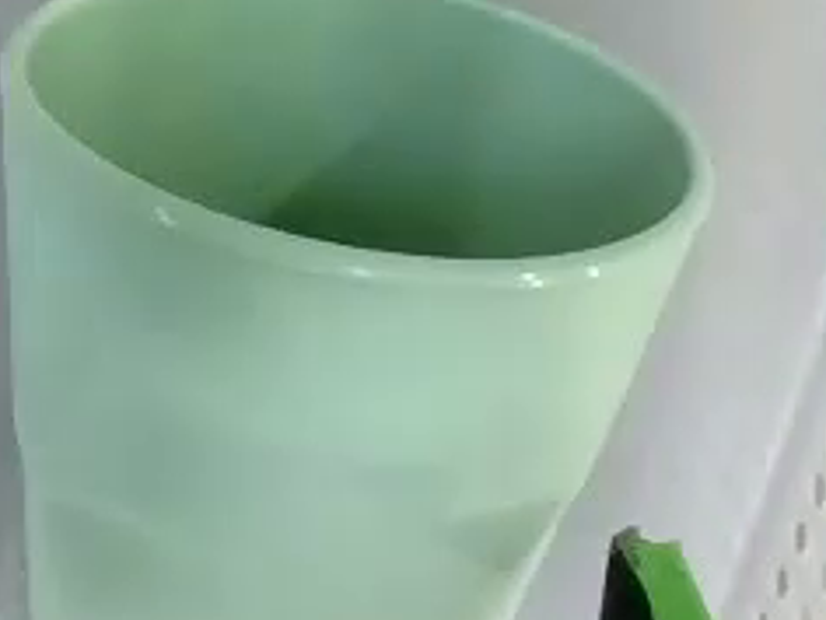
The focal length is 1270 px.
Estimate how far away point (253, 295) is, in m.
0.123
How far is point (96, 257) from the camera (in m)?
0.131
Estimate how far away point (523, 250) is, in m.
0.187
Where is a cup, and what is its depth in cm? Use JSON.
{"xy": [337, 376], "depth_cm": 12.7}
